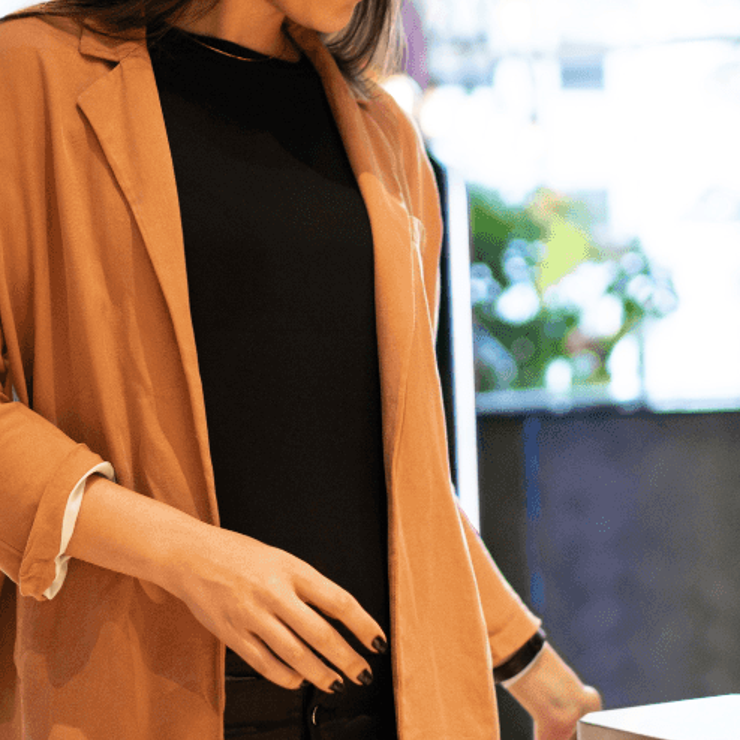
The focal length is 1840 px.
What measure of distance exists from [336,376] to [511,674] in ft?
1.11

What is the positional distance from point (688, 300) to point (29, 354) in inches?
307

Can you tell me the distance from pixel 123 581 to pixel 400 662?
197mm

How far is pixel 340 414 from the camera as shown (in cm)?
121

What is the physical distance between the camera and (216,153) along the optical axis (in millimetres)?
1194

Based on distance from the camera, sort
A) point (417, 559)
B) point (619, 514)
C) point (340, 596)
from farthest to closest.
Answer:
point (619, 514) → point (417, 559) → point (340, 596)

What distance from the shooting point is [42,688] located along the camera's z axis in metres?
1.13

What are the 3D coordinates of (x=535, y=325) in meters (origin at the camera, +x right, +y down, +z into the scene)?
(0.60, -0.16, 6.74)

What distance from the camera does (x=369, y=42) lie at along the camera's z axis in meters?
1.36

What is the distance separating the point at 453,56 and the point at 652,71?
946 mm

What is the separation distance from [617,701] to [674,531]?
0.42m

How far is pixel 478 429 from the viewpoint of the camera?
13.9 feet

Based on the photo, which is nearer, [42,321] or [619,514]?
[42,321]

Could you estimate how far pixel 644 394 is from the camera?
816 cm

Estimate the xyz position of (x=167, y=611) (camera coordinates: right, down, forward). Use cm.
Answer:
(-12, 15, 112)

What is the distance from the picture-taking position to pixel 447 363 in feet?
11.7

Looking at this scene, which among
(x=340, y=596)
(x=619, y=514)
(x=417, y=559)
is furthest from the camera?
(x=619, y=514)

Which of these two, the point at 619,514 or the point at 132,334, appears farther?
the point at 619,514

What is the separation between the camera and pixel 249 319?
1.17 metres

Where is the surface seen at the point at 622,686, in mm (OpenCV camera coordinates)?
(575, 723, 4205)

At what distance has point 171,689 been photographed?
1.11 meters

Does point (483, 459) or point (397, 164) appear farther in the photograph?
point (483, 459)

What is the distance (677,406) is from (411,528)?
3076 mm
